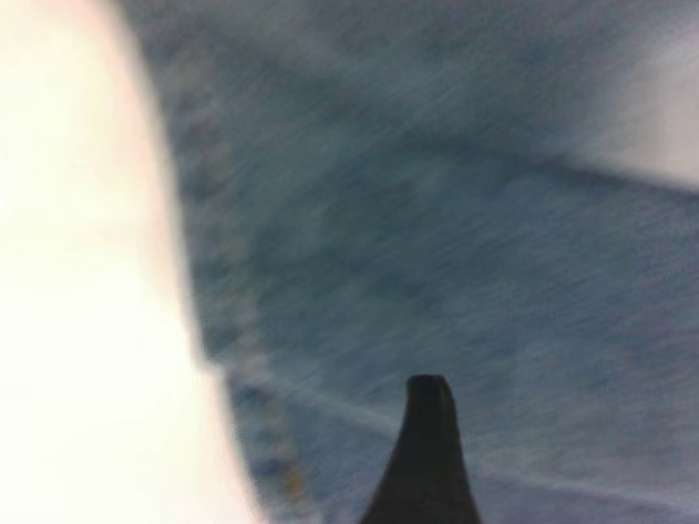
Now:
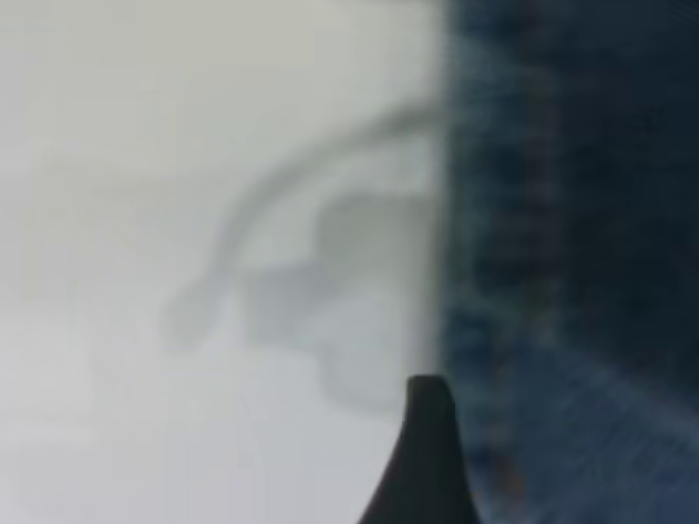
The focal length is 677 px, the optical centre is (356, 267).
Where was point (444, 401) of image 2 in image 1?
on the gripper
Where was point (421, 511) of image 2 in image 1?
on the gripper
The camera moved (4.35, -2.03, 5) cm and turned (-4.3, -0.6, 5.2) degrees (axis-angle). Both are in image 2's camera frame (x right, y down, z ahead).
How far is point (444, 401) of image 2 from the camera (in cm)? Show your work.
Match in image 1: it moves with the camera, so can't triangulate
Estimated depth ~ 11.6 cm
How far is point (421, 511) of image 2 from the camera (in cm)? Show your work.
Match in image 1: it moves with the camera, so can't triangulate
Estimated depth ~ 8.4 cm
